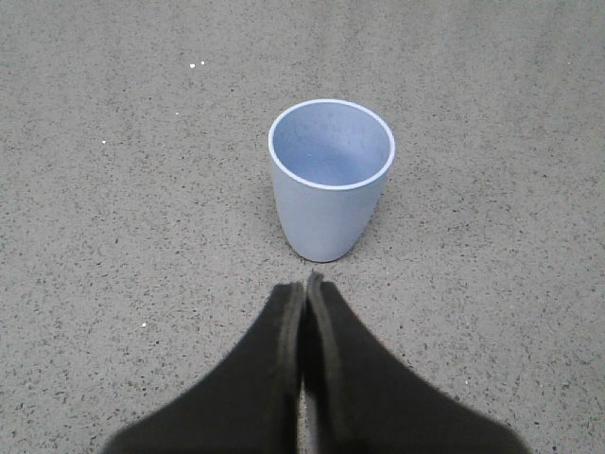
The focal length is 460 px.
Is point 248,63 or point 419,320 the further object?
point 248,63

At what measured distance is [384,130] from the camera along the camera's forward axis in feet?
0.961

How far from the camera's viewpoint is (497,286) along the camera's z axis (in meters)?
0.346

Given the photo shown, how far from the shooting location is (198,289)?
0.335 metres

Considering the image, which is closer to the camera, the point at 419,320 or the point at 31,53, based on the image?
the point at 419,320

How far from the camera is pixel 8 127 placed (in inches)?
16.90

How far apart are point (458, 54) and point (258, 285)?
35.7cm

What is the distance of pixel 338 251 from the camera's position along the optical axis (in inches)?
13.33

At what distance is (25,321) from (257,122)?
0.249 metres

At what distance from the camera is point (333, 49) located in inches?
20.51

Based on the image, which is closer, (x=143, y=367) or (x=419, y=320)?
(x=143, y=367)

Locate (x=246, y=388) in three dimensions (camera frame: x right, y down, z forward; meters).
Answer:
(-0.009, 0.028, 0.072)

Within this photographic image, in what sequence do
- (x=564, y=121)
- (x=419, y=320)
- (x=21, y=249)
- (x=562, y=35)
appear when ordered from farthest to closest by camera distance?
(x=562, y=35), (x=564, y=121), (x=21, y=249), (x=419, y=320)

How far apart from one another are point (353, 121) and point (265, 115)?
0.159m

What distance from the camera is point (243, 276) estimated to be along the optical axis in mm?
344

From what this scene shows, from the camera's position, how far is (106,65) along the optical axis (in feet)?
1.603

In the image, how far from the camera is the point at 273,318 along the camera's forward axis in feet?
0.324

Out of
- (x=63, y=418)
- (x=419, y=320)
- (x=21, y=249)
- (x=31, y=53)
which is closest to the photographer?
(x=63, y=418)

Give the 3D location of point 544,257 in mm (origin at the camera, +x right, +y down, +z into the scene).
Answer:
(187, 40, 363)

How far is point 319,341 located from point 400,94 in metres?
0.423

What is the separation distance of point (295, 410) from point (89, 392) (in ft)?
0.847

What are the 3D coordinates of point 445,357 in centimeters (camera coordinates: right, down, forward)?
(9.5, 10.2, 31.2)

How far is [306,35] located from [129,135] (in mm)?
236
